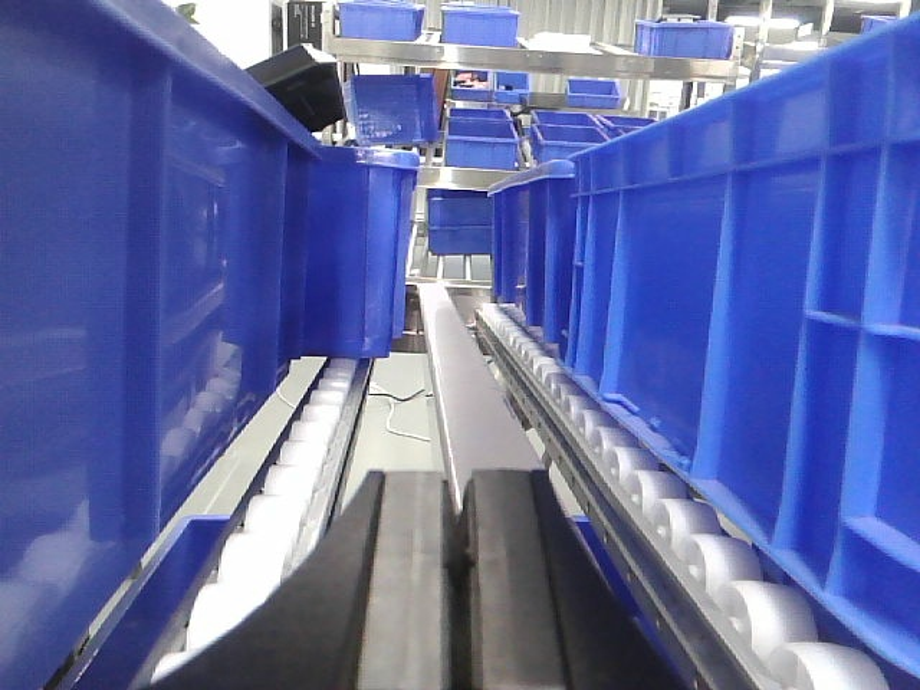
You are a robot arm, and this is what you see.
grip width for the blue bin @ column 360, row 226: 75 mm.
